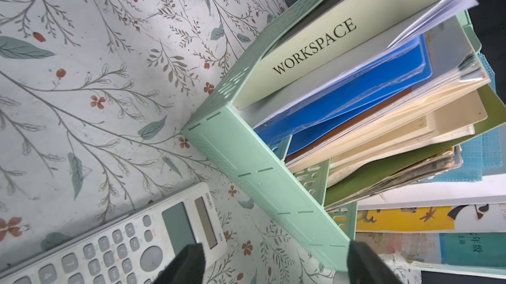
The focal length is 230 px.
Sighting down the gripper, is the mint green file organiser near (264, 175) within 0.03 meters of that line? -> No
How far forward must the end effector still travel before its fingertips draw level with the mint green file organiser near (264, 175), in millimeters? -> About 146 millimeters along the axis.
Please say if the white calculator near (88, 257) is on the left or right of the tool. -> The answer is left.
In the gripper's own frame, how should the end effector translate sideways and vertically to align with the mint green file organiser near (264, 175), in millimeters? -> It's 9 millimeters left and 78 millimeters down.
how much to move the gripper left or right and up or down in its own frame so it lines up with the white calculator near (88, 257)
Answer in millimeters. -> Go 136 millimeters left and 69 millimeters down.
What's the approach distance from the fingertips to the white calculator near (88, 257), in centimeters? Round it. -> 5 centimeters from the fingertips.
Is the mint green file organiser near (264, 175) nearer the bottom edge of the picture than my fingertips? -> No.
